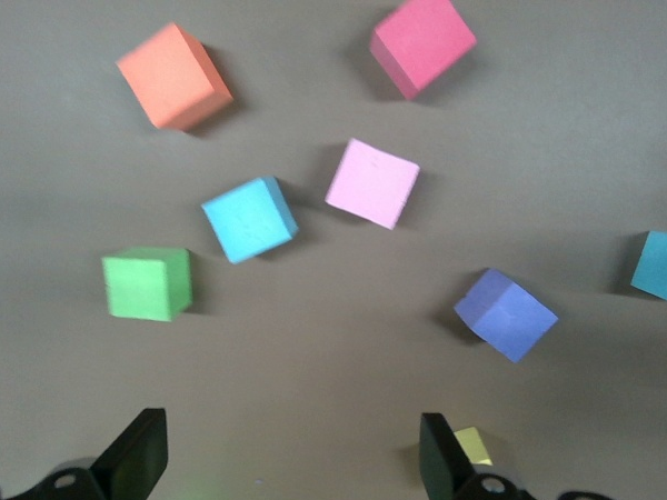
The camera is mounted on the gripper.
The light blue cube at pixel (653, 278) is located 17.5 inches from the end effector's fingertips.
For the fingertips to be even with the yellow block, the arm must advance 12.0 inches.
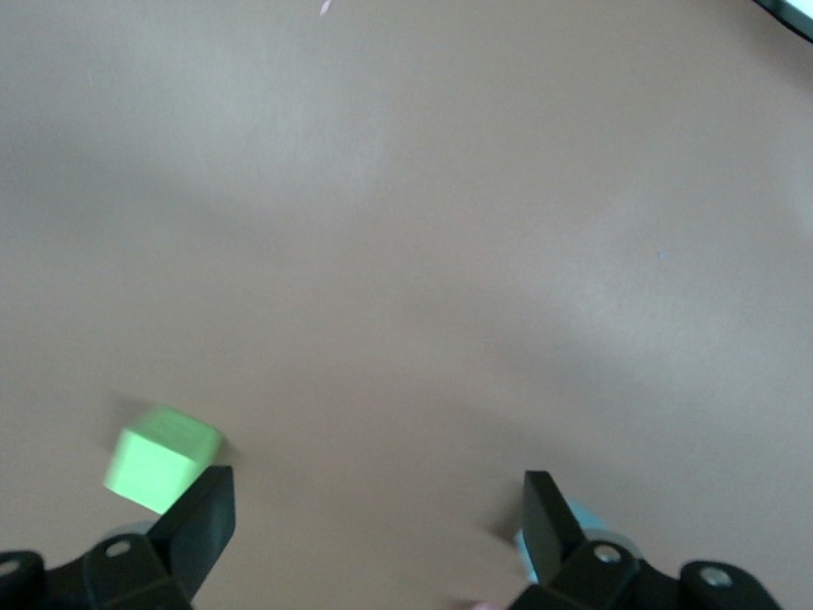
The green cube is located 12.9 inches from the end effector's fingertips.
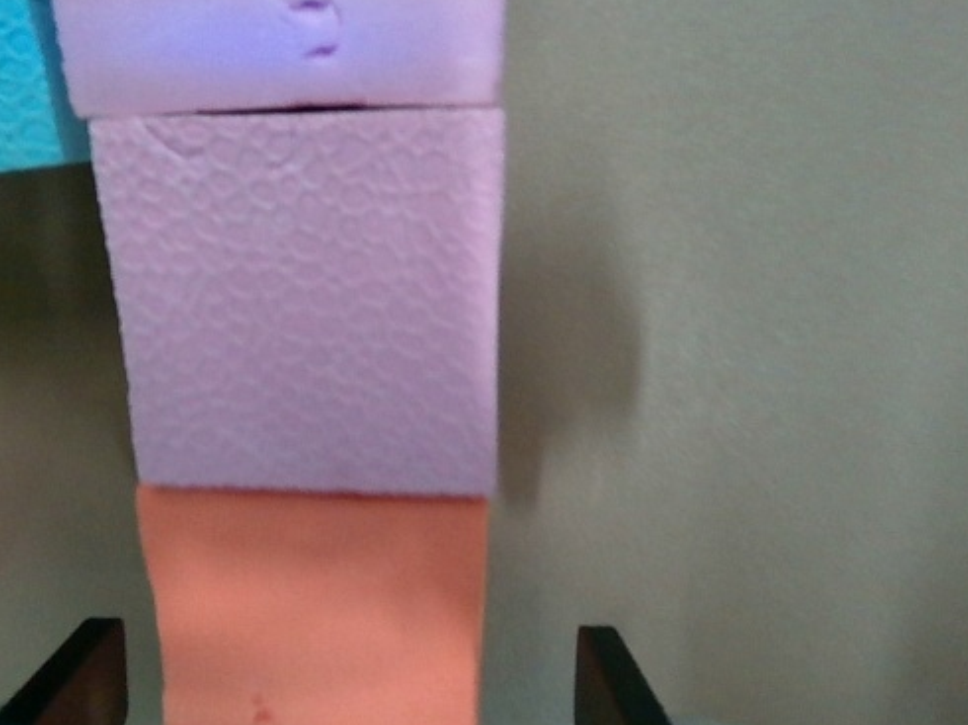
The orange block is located 1.4 inches from the end effector's fingertips.
